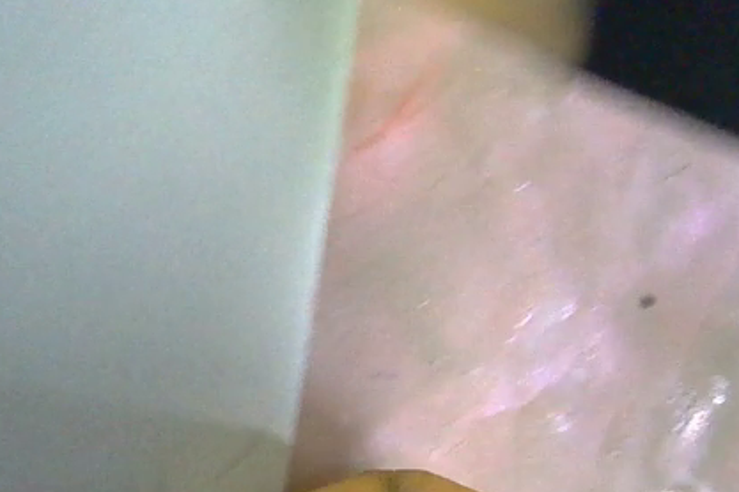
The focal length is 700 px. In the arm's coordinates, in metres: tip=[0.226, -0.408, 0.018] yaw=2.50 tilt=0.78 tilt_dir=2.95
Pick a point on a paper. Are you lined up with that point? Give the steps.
Paper: pixel (82, 266)
Going straight down, the gripper lands at: (385, 460)
Gap right in the image ≈ -0.037 m
Gap up in the image ≈ 0.033 m
Image right, in the arm's axes = (cos(yaw), sin(yaw)) = (cos(2.50), sin(2.50)) = (-0.801, 0.598)
Image up, in the arm's axes = (-sin(yaw), cos(yaw)) = (-0.598, -0.801)
Move = gap right · image right + gap up · image up = -0.037 · (-0.801, 0.598) + 0.033 · (-0.598, -0.801) = (0.010, -0.049) m
New position = tip + move = (0.226, -0.408) + (0.010, -0.049) = (0.236, -0.457) m
Length of the move = √(0.010² + (-0.049)²) = 0.050 m
Lined up (within 0.02 m)? 0.050 ≥ 0.02, so no
